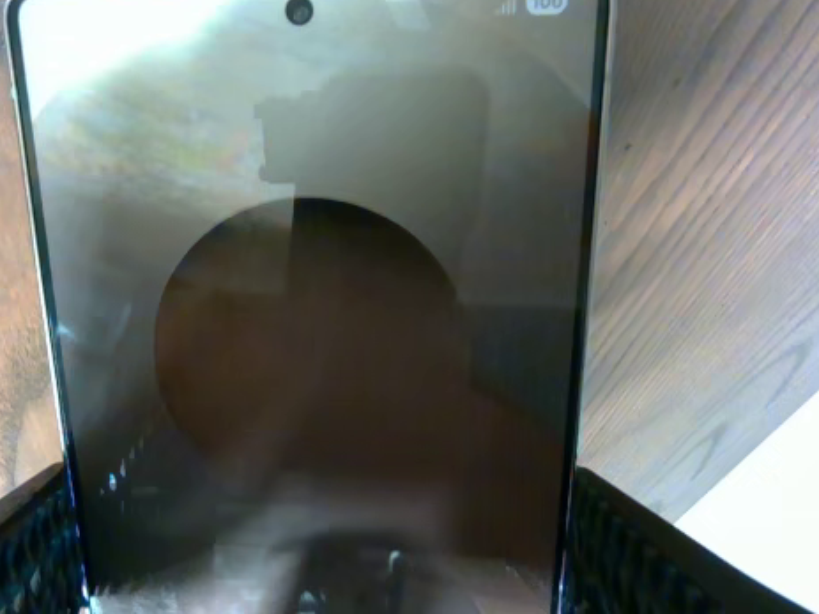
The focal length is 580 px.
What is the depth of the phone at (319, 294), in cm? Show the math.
Real size ≈ 7.6 cm
Endpoints: (41, 294), (586, 294)
Apparent size = 586 - 41 = 545 px
Distance from the camera = focal length * real size / apparent size = 580 * 7.6 / 545 = 8.1 cm
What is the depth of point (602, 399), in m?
0.360
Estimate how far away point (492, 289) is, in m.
0.079
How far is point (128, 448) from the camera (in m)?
0.085
